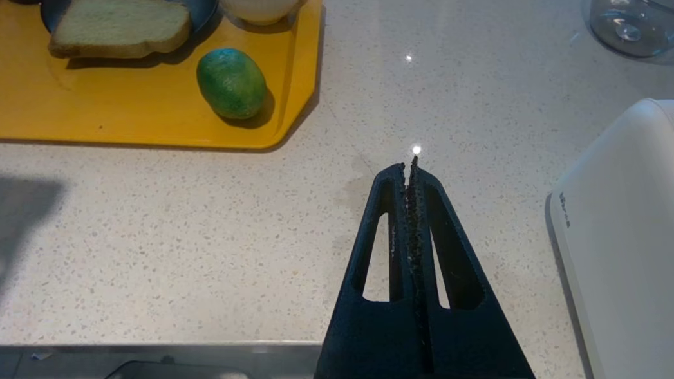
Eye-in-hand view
Which sits closer to the camera, pixel (181, 228) or pixel (590, 86), in this frame?
=> pixel (181, 228)
What's the depth to pixel (330, 255)?
=> 0.362 metres
From the camera, how far is the white toaster seen at (659, 258)?
=> 0.239 metres
